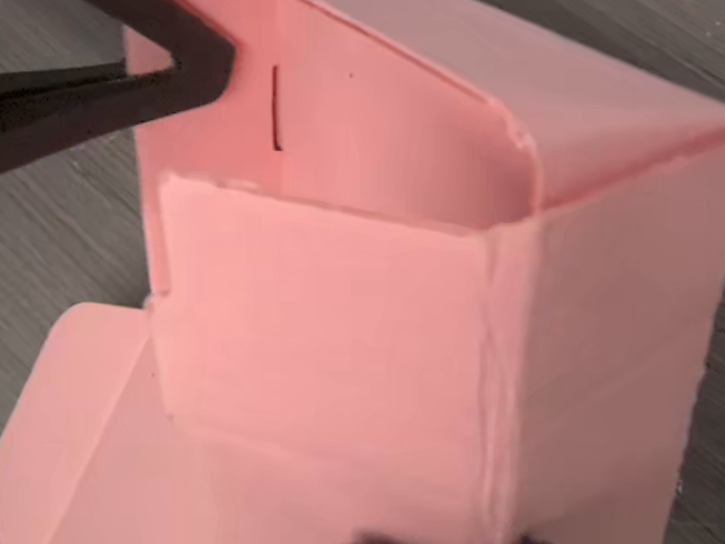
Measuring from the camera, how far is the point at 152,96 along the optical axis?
19.0cm

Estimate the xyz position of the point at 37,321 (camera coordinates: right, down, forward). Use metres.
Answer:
(-0.115, 0.014, 0.291)

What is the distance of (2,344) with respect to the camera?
0.957ft

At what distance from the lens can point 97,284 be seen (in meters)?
0.289

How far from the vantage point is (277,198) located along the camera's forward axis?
91mm

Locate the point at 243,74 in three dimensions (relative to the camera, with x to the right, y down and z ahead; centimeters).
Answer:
(-3.0, -4.9, 19.6)

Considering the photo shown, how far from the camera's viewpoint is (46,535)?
0.264 metres

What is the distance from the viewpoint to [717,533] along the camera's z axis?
23.0 cm

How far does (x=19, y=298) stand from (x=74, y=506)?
77mm

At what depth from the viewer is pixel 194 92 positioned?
19.5 centimetres

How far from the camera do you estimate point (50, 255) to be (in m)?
0.295
